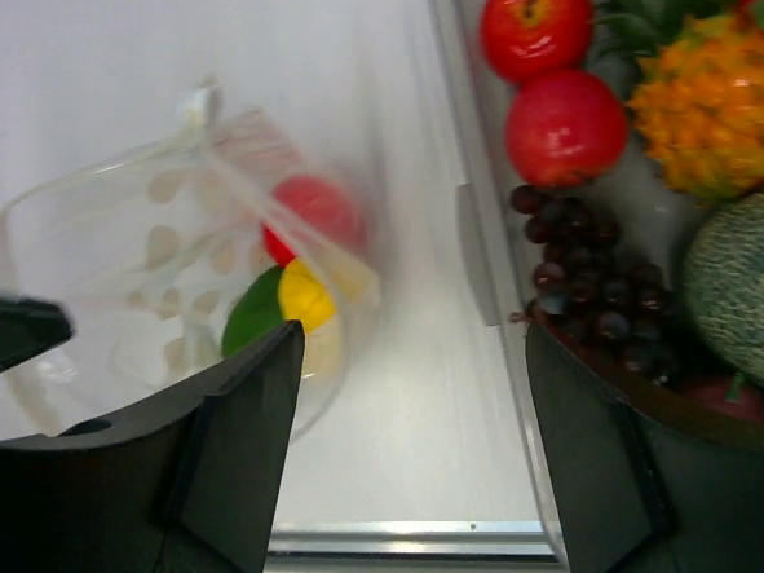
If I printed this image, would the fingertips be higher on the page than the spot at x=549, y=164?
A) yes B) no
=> B)
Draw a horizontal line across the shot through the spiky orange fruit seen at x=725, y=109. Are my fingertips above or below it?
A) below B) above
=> A)
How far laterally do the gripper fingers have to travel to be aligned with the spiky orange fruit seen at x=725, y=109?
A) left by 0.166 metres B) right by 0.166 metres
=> B)
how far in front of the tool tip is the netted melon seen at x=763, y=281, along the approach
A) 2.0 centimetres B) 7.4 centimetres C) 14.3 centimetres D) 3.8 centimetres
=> B)
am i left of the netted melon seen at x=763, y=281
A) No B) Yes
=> B)
